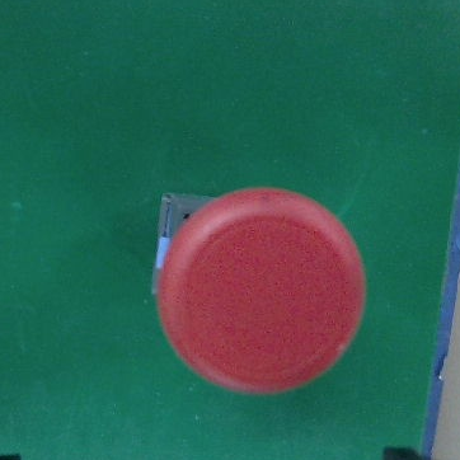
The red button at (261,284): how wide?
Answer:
Just about 4.3 centimetres.
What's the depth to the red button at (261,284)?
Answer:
I'd say 12.2 centimetres.
